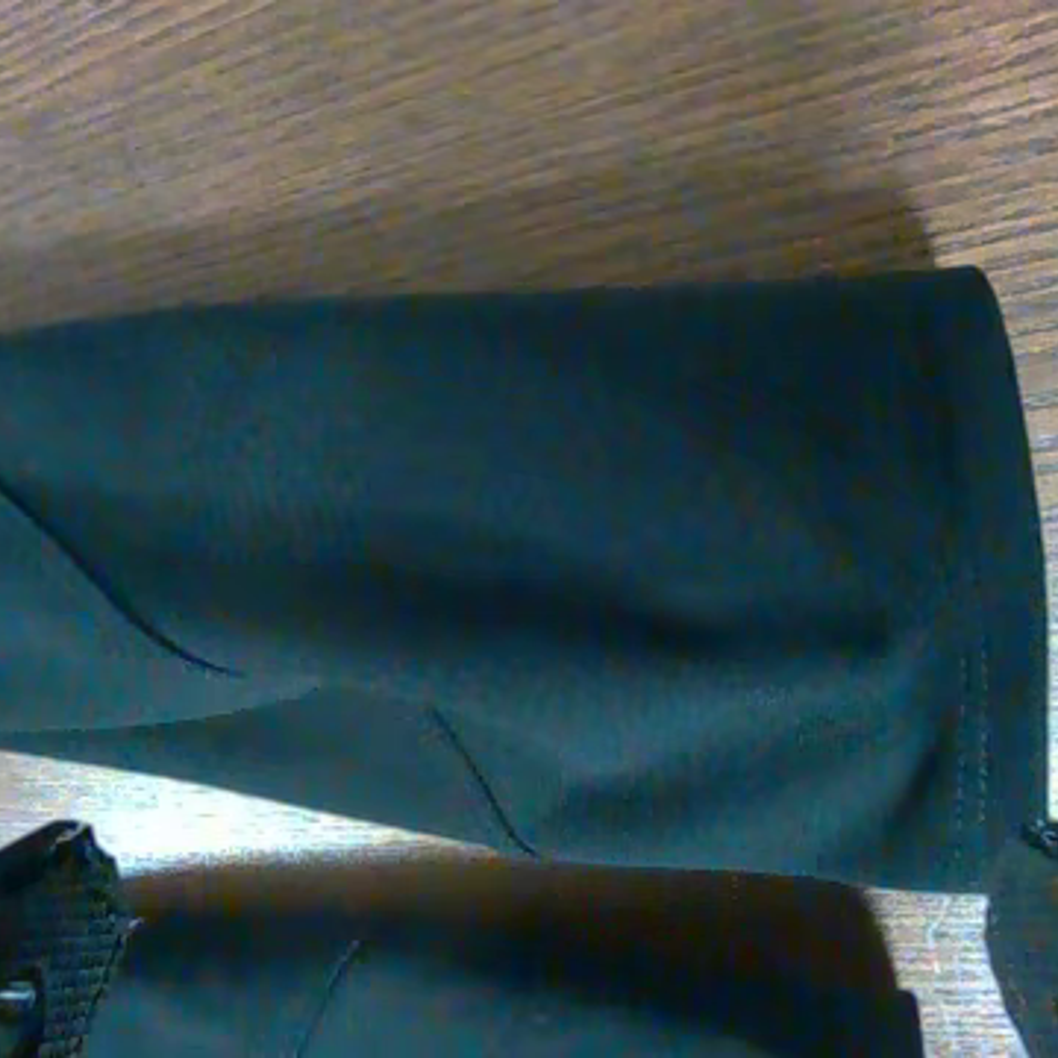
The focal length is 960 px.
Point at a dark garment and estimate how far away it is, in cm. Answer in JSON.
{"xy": [542, 574], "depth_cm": 14.4}
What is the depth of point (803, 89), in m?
0.126
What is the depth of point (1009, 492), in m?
0.125
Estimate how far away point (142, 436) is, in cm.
16.1
